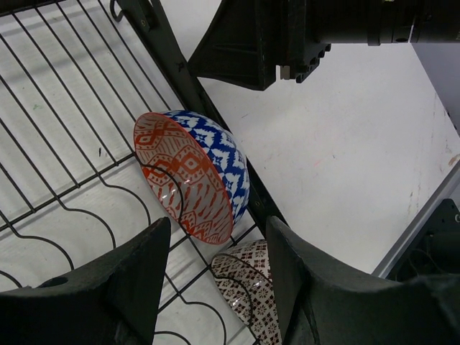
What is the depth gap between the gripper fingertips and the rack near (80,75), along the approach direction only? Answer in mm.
164
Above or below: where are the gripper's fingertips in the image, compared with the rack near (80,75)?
below
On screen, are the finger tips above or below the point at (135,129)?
below
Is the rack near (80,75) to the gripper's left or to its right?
left
